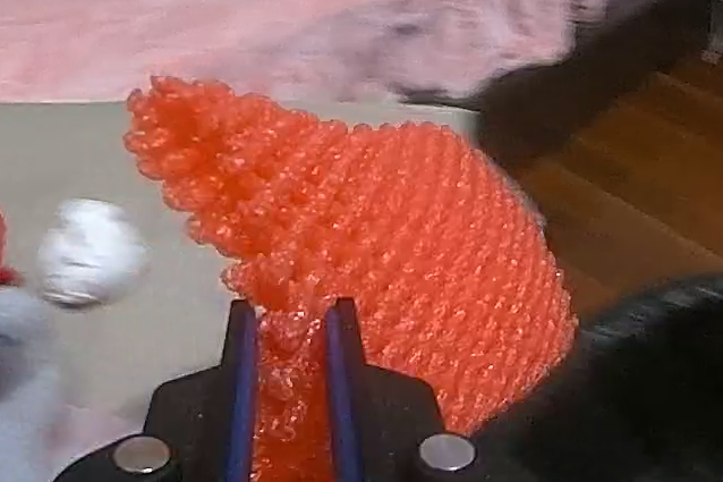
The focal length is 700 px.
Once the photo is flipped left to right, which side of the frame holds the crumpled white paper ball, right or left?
right

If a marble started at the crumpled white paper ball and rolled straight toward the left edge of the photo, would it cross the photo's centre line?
no

